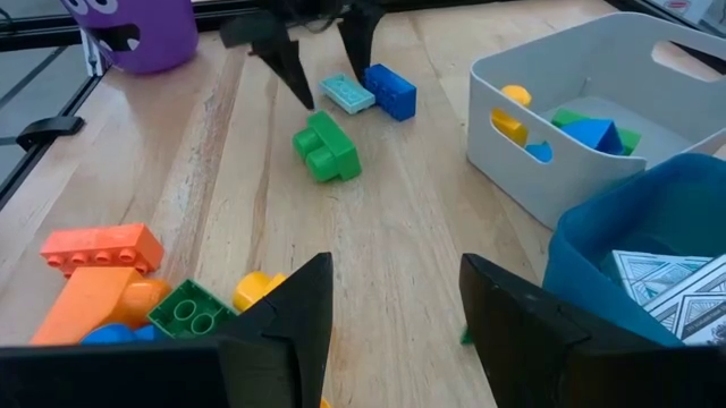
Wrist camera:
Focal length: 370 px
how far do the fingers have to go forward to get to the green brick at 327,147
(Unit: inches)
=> Close to 8.0 in.
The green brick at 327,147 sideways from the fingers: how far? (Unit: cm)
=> 4.3 cm to the left, roughly.
